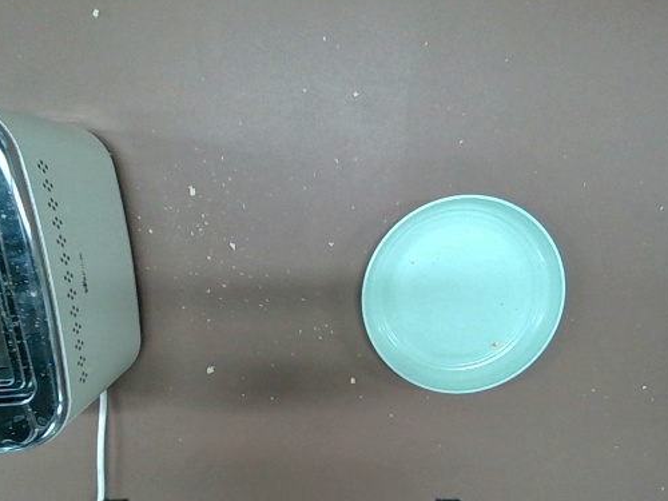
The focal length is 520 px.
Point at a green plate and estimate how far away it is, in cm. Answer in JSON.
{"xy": [465, 278], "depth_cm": 52.1}
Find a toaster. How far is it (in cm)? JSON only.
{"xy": [14, 325], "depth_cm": 35.2}
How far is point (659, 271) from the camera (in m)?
0.52
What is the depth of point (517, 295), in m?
0.52
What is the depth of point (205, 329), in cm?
54.1
